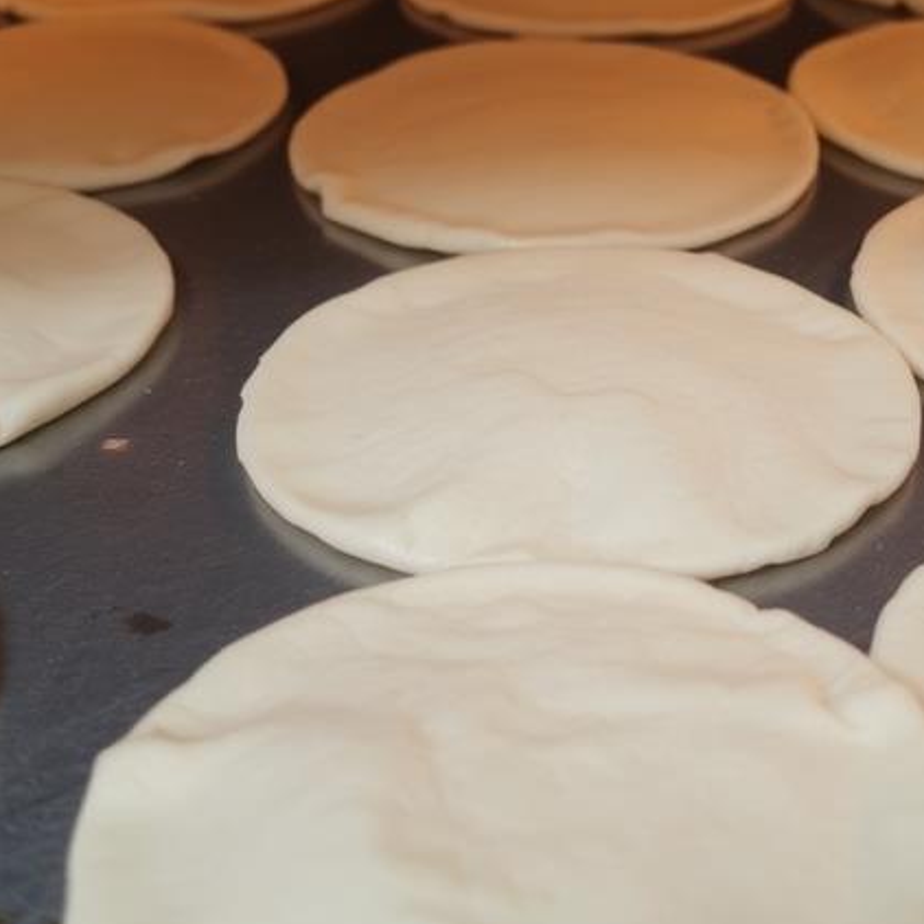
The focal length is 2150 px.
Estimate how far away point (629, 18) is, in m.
0.46
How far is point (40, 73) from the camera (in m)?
0.43
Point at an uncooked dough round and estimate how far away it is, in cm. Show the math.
Location: (576, 414)
Endpoints: (239, 421), (914, 414)
Apparent size = sqrt((914 - 239)^2 + (421 - 414)^2) = 675 px
True size: about 10.3 cm
Distance from the camera = focal length * true size / apparent size = 2150 * 10.3 / 675 = 32.8 cm
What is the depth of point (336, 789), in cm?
26.2
